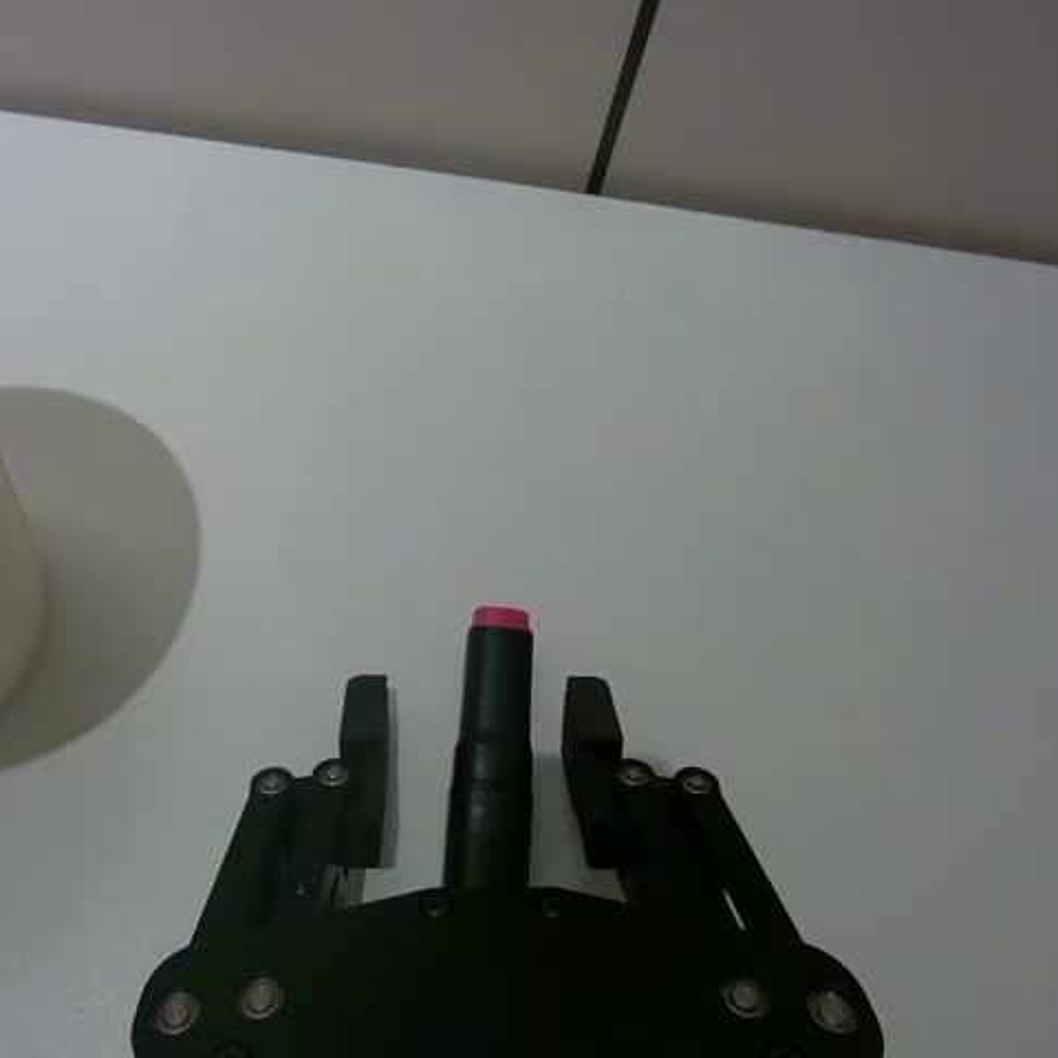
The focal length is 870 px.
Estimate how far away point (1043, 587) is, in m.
0.210
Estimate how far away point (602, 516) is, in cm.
20.9
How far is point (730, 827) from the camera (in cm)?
14.3
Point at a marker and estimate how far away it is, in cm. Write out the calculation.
Position in the image: (490, 794)
Endpoints: (456, 745), (531, 751)
Size in pixels = sqrt((531 - 456)**2 + (751 - 745)**2) = 75 px
Real size ~ 1.5 cm
Distance = focal length * real size / size in pixels = 870 * 1.5 / 75 = 17.4 cm
